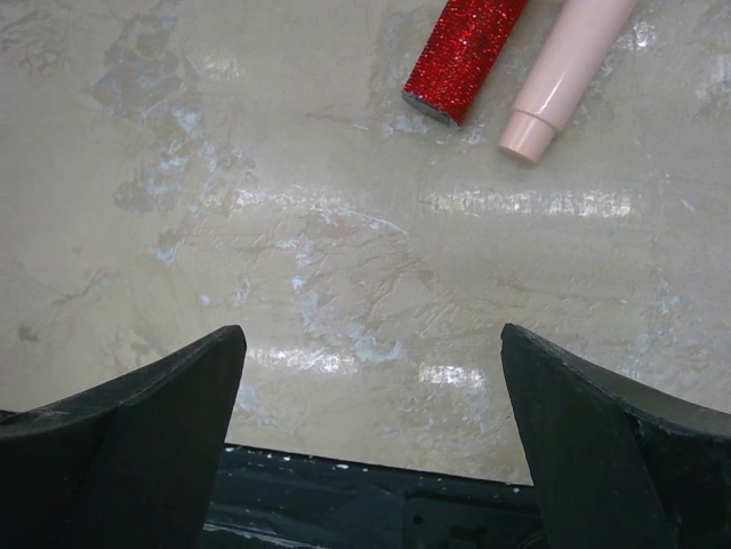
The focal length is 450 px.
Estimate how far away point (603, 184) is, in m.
0.255
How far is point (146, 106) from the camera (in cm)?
33.3
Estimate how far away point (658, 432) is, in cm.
6.7
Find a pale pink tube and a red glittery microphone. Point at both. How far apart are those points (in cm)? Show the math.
Pale pink tube: pixel (565, 74), depth ≈ 22.7 cm
Red glittery microphone: pixel (463, 52), depth ≈ 23.6 cm
Offset in the image plane ≈ 5.3 cm
Depth offset = 23.6 − 22.7 = 0.9 cm
Total distance = √(offset in the image plane² + depth offset²) = √(5.3² + 0.9²) = 5.4 cm
